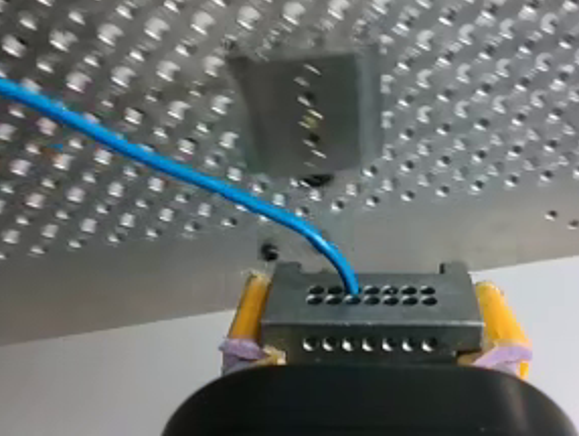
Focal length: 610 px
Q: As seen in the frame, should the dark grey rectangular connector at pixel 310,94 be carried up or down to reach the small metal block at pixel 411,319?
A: Down
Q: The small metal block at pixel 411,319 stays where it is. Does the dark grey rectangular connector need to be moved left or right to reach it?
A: Right
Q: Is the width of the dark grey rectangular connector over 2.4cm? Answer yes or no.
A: Yes
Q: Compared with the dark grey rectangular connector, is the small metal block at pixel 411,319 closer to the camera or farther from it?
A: Closer
